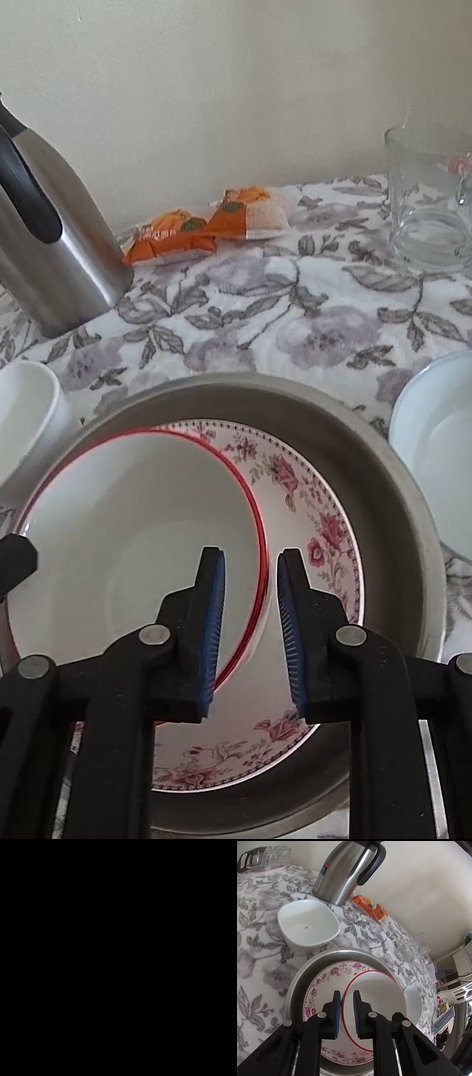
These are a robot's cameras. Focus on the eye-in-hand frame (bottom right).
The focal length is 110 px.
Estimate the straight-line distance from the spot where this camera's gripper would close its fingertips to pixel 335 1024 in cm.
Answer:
6.0

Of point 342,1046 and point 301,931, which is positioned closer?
point 342,1046

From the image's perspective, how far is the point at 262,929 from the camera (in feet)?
0.555

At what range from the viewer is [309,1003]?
0.444 ft

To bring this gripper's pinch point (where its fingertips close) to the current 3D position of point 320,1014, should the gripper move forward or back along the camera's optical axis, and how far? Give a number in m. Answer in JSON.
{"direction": "back", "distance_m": 0.055}

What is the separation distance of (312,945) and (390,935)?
32.3cm

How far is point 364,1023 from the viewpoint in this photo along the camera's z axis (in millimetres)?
71

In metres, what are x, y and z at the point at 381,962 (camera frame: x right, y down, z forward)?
(0.058, 0.009, 0.232)

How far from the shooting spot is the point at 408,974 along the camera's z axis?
0.372 m

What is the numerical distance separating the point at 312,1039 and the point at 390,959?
1.101 ft

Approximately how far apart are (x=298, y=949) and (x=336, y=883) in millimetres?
218

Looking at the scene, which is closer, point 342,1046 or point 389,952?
point 342,1046

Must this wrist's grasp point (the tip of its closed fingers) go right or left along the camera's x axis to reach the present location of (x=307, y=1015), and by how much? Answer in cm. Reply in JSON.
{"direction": "left", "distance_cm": 5.1}

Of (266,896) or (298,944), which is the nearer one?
(298,944)

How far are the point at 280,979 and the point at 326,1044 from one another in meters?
0.132

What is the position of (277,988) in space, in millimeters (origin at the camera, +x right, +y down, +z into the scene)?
(-131, 50, 150)

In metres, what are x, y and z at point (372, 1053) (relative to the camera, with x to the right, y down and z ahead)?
(0.034, 0.159, 0.136)

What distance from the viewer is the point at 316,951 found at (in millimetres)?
224

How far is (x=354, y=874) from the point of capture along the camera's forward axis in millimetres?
237

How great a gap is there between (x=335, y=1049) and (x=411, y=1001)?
9.95 inches

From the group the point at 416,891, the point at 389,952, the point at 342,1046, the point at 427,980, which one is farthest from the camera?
the point at 427,980

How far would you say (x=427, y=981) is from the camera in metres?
0.466

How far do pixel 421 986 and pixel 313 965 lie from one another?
44.2 cm

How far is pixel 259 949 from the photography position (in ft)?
0.506

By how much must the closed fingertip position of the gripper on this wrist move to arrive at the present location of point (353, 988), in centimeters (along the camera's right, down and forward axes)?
(1.0, 0.4, 4.0)

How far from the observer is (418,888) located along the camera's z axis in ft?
1.240

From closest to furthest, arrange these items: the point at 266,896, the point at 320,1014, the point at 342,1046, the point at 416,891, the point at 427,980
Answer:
the point at 320,1014 → the point at 342,1046 → the point at 266,896 → the point at 416,891 → the point at 427,980
